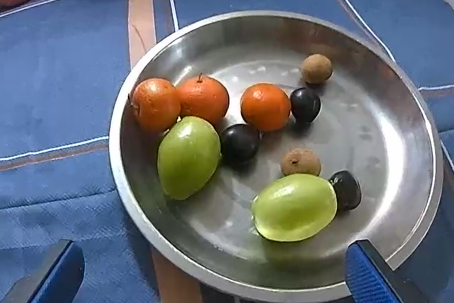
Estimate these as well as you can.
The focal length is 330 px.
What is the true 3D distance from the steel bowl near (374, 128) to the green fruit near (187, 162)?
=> A straight line from the steel bowl near (374, 128) to the green fruit near (187, 162) would be 157 millimeters long.
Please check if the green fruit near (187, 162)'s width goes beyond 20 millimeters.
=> Yes
